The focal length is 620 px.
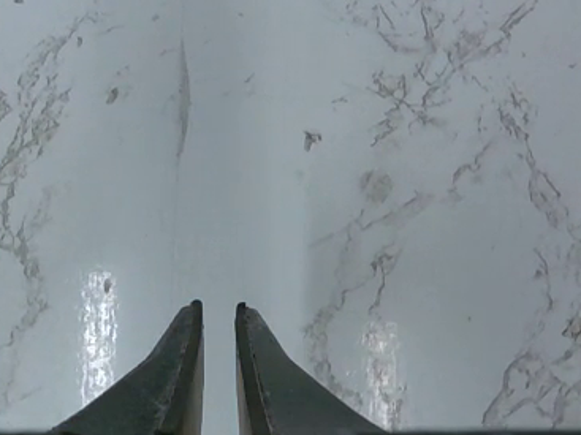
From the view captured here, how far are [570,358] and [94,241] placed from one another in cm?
19.5

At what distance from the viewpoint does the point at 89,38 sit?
0.255 metres

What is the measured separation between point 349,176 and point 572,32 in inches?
4.15

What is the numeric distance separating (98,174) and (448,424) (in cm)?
17.3

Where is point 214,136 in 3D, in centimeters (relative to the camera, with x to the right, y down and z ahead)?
(-3.1, -3.3, 25.3)

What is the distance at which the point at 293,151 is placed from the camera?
0.254m

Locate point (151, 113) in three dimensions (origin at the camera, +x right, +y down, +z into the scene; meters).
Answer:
(-0.058, -0.043, 0.254)

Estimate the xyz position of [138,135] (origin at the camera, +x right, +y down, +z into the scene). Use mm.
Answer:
(-63, -34, 253)

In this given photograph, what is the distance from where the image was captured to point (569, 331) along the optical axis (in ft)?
0.823

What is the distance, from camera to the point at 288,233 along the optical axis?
25.1 cm

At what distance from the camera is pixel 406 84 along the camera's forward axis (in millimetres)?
257

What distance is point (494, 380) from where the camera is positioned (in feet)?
0.816

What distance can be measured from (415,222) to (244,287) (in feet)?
0.239

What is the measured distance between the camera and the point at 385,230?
0.827 ft

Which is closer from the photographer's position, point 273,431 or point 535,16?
point 273,431

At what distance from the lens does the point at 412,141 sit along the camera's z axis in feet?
0.836

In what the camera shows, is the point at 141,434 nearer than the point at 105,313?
Yes

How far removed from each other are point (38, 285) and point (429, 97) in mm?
177

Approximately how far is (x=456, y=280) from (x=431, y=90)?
7.7cm

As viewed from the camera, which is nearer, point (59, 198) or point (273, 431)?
point (273, 431)

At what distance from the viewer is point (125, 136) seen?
253 millimetres
